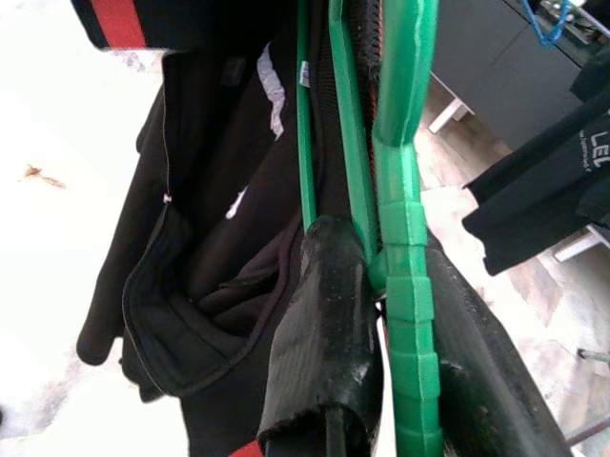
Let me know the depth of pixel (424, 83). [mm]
61 mm or so.
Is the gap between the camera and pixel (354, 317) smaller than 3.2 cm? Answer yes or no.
no
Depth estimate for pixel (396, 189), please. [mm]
Its depth is about 63 mm.
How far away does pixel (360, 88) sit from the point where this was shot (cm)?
Estimated at 10.7 cm.
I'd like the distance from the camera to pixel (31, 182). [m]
About 0.843 m from the camera.
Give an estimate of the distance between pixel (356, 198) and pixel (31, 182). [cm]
approx 97.5 cm
